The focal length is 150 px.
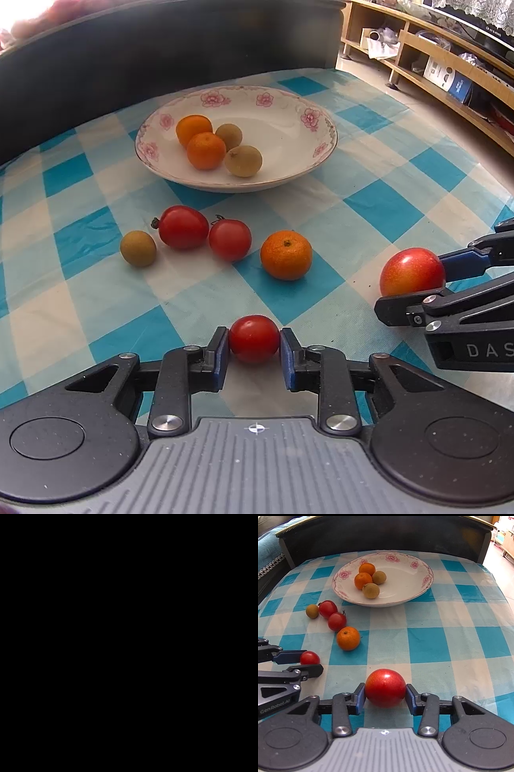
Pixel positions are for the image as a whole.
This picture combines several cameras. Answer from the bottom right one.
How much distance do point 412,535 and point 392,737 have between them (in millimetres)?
416

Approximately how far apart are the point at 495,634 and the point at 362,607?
231mm

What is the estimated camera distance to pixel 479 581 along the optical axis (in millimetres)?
265

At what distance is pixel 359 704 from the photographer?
3.75 inches

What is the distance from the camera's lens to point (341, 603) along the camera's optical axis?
0.833 ft

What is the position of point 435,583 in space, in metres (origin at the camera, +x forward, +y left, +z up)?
(0.266, -0.099, 0.121)

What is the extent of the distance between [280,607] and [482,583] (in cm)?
45.8

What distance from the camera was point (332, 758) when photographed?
0.121ft

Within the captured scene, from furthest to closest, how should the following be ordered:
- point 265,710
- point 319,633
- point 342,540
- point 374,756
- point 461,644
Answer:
1. point 342,540
2. point 319,633
3. point 461,644
4. point 265,710
5. point 374,756

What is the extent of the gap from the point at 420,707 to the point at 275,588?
17.96 inches

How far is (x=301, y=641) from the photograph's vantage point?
0.214 meters

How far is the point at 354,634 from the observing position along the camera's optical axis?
189 mm

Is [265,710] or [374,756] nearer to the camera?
[374,756]

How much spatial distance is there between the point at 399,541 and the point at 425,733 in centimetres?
41.9

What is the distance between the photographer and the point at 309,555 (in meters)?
0.379

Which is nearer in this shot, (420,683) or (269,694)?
(269,694)

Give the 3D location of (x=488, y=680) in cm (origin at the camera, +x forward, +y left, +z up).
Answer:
(15.7, -13.7, -4.7)

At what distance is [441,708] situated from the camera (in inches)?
3.40

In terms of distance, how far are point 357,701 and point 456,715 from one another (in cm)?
6.6

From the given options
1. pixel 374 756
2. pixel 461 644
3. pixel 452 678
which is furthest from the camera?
pixel 461 644

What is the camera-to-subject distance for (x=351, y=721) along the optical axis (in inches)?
5.94

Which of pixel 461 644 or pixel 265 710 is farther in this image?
pixel 461 644

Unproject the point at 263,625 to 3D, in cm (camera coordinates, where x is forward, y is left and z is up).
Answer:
(23.9, 27.3, 4.7)
